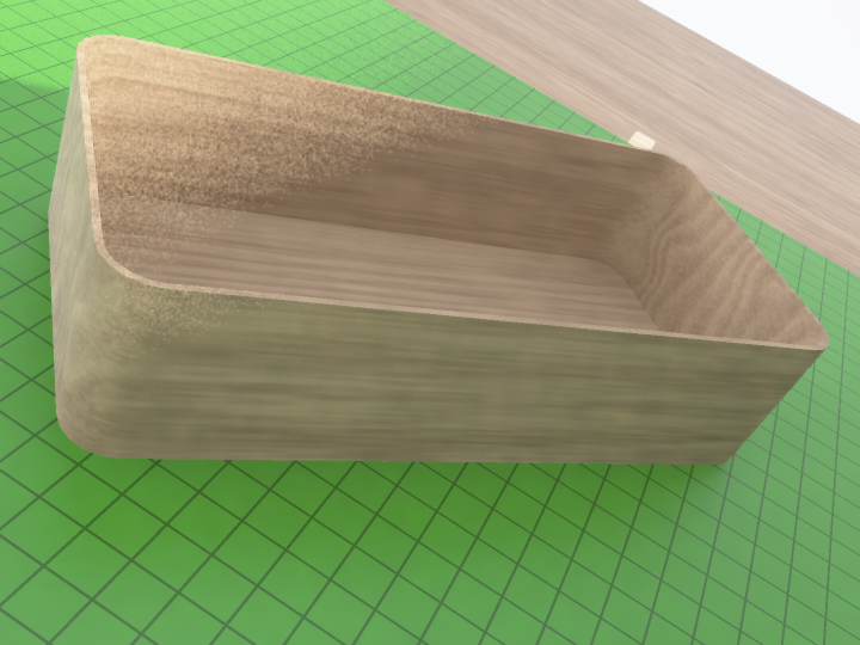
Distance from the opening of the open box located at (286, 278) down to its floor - 5.7 cm
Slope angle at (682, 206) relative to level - 90 degrees
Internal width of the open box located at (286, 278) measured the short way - 11.3 cm
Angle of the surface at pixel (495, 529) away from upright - 90 degrees
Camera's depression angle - 35 degrees
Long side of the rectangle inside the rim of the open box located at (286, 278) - 23.7 cm
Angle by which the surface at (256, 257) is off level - 0 degrees
